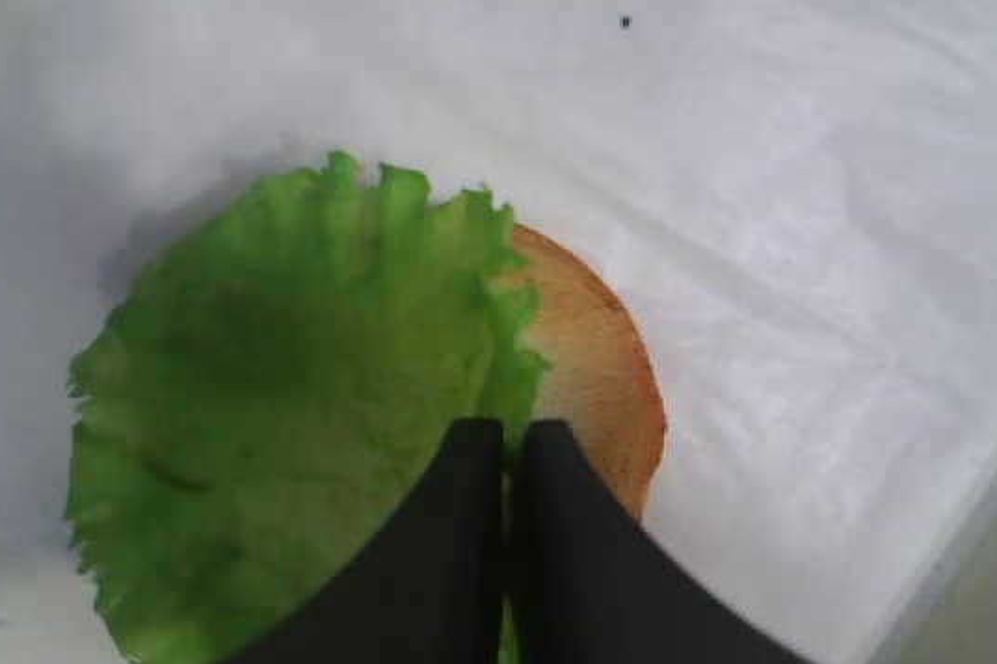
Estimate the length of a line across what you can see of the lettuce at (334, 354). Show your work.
True size ≈ 9.7 cm
Opposite edges: (73, 540), (511, 229)
Apparent size = √((511 - 73)² + (540 - 229)²) = 537 px
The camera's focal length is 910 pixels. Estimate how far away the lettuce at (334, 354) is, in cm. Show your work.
Distance = focal length · true size / apparent size = 910 · 9.7 / 537 = 16.4 cm
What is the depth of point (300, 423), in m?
0.163
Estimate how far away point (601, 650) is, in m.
0.066
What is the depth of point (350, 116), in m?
0.177
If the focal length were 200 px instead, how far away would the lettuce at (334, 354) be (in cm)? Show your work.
Distance = focal length · true size / apparent size = 200 · 9.7 / 537 = 3.6 cm
